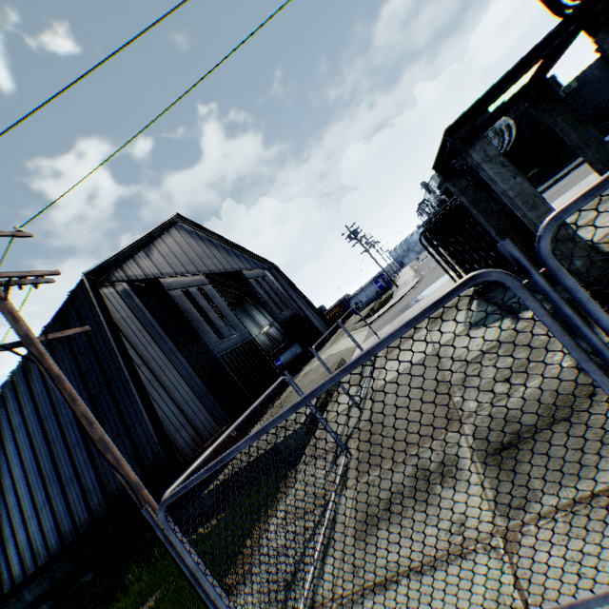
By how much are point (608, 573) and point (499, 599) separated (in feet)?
2.56

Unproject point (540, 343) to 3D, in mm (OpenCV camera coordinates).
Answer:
(3843, 642, 4949)

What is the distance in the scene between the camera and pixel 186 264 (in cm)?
2248

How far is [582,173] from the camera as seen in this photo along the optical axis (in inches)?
653

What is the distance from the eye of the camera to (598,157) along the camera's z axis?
19.7ft

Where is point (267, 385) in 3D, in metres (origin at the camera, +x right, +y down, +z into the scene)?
(-2.40, 5.34, 19.97)

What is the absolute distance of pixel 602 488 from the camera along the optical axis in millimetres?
2508

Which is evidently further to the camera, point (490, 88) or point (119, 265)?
point (119, 265)

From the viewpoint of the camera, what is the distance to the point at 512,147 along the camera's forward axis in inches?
1145

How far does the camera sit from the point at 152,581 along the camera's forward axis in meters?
8.51

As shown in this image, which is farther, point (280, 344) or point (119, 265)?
point (280, 344)

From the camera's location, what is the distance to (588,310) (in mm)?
1644

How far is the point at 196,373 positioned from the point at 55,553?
10711mm

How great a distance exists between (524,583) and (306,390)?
483 inches

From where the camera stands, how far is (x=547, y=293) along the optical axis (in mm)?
1684

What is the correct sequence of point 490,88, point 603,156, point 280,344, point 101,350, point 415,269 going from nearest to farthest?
1. point 490,88
2. point 603,156
3. point 101,350
4. point 280,344
5. point 415,269

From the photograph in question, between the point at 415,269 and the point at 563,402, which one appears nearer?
the point at 563,402

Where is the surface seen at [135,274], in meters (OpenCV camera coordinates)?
(-9.79, -1.74, 17.66)

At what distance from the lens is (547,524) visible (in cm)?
257

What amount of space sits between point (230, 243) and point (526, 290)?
102ft

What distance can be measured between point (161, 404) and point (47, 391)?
7.00 meters

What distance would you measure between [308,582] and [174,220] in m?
26.4

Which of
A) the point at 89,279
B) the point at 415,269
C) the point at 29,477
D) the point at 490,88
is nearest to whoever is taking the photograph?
the point at 490,88
